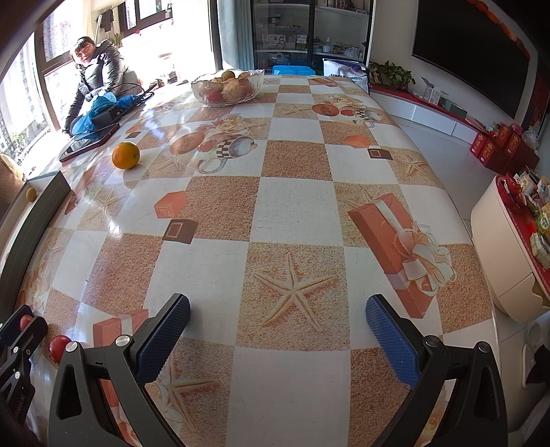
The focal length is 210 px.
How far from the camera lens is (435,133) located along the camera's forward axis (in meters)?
1.46

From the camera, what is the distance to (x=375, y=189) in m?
0.17

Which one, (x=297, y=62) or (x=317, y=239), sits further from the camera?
(x=297, y=62)

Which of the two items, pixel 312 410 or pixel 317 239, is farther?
pixel 317 239

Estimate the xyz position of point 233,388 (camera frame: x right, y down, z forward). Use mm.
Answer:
(-22, 77, 85)

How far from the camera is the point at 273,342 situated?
100 mm

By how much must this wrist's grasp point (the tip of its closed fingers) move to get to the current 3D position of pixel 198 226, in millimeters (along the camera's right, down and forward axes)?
(-57, -42, 15)

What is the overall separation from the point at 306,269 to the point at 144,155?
9.03 inches

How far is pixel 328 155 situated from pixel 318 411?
8.14 inches

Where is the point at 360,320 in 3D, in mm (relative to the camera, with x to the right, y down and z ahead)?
(46, 48, 105)

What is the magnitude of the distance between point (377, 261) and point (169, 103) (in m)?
0.45

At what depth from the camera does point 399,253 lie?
12.9 cm

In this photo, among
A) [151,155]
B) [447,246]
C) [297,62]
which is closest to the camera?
[447,246]

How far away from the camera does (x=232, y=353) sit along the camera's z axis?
0.10m

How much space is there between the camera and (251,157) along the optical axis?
0.633 ft

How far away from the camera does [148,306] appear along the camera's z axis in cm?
10.8

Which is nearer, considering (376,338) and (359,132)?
(376,338)

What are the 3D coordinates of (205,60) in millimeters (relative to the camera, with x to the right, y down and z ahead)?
(-481, -1158, 994)

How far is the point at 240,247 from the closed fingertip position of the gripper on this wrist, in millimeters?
38

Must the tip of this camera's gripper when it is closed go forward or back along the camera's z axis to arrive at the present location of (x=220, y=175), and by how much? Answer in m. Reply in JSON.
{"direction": "forward", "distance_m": 0.047}

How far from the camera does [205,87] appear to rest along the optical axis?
0.25 m

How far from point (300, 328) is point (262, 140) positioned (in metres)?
0.19

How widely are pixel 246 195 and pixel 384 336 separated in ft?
0.44

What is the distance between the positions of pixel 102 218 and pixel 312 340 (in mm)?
204

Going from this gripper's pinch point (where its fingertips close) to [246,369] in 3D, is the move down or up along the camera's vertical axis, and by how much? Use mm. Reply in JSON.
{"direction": "down", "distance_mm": 32}

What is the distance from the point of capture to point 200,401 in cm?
7.9

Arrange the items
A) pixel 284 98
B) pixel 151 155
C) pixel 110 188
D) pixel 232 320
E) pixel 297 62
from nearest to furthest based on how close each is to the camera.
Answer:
pixel 232 320 < pixel 110 188 < pixel 151 155 < pixel 284 98 < pixel 297 62
